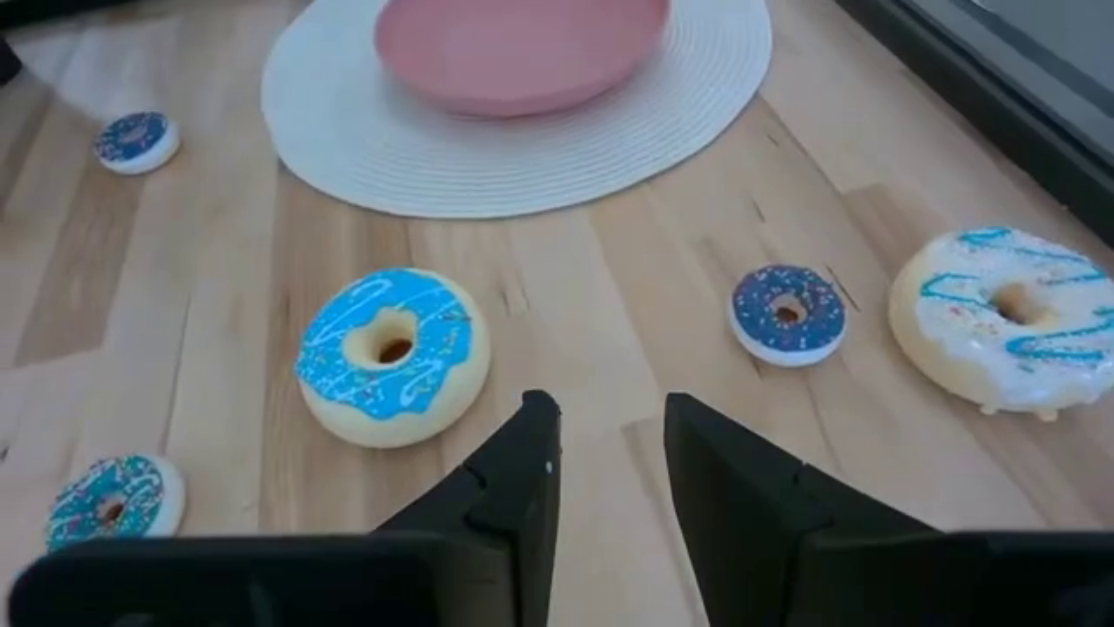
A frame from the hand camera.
Would a ruler show the blue-iced donut @ [787, 314] as wider than 3 cm? (Y/N)
Y
